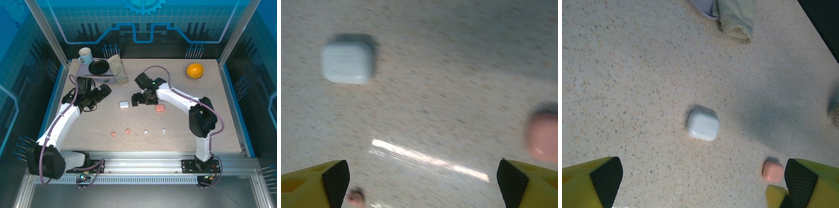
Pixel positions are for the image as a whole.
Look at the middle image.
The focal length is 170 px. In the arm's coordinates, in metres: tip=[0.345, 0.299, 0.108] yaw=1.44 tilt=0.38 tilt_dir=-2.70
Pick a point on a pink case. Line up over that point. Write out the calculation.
Pink case: pixel (543, 136)
Spot straight below the gripper: (440, 125)
Gap right in the image ≈ 0.092 m
Gap up in the image ≈ -0.001 m
Image right, in the arm's axes = (cos(yaw), sin(yaw)) = (cos(1.44), sin(1.44)) = (0.130, 0.991)
Image up, in the arm's axes = (-sin(yaw), cos(yaw)) = (-0.991, 0.130)
Move = gap right · image right + gap up · image up = 0.092 · (0.130, 0.991) + (-0.001) · (-0.991, 0.130) = (0.013, 0.091) m
Target = tip + move = (0.345, 0.299) + (0.013, 0.091) = (0.358, 0.390) m
Length of the move = √(0.013² + 0.091²) = 0.092 m
Lined up before the move (within 0.02 m)? 0.092 ≥ 0.02, so no
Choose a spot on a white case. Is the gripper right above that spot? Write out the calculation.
White case: pixel (347, 62)
Spot straight below the gripper: (440, 125)
Gap right in the image ≈ -0.097 m
Gap up in the image ≈ 0.068 m
Image right, in the arm's axes = (cos(yaw), sin(yaw)) = (cos(1.44), sin(1.44)) = (0.130, 0.991)
Image up, in the arm's axes = (-sin(yaw), cos(yaw)) = (-0.991, 0.130)
Move = gap right · image right + gap up · image up = -0.097 · (0.130, 0.991) + 0.068 · (-0.991, 0.130) = (-0.080, -0.087) m
Target = tip + move = (0.345, 0.299) + (-0.080, -0.087) = (0.265, 0.212) m
Length of the move = √((-0.080)² + (-0.087)²) = 0.118 m
Lined up (within 0.02 m)? 0.118 ≥ 0.02, so no
